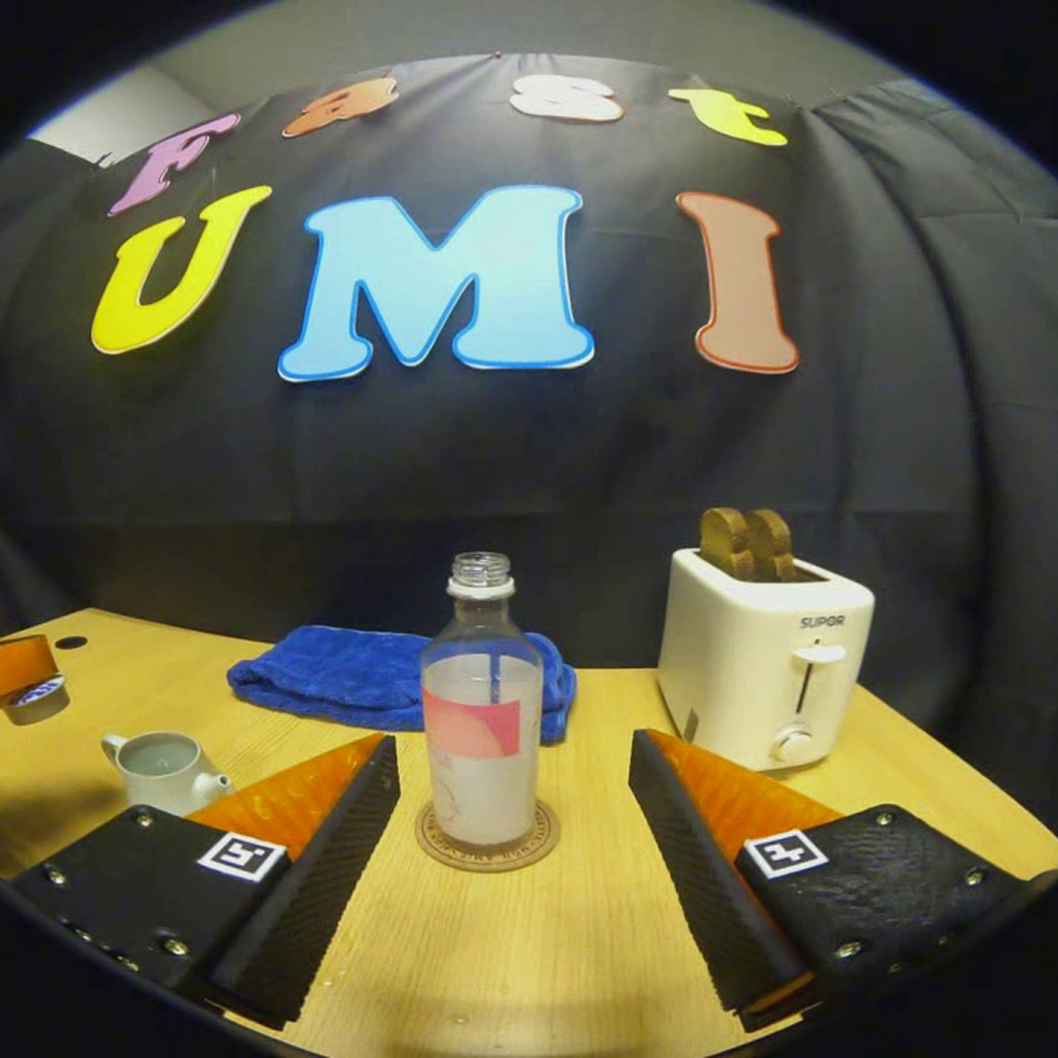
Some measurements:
**Question:** Is the bottle located at (481, 663) or the blue towel located at (337, 673) the nearer one?
**Answer:** Looks like the bottle.

**Question:** How wide does the bottle located at (481, 663) measure?
**Answer:** 2.0 inches

**Question:** Give me the depth of the white toaster located at (761, 641).
**Answer:** Depth: 10.1 inches.

**Question:** I'm wondering how far the white toaster located at (761, 641) is from the blue towel located at (337, 673).
**Answer:** It's about 14.1 inches.

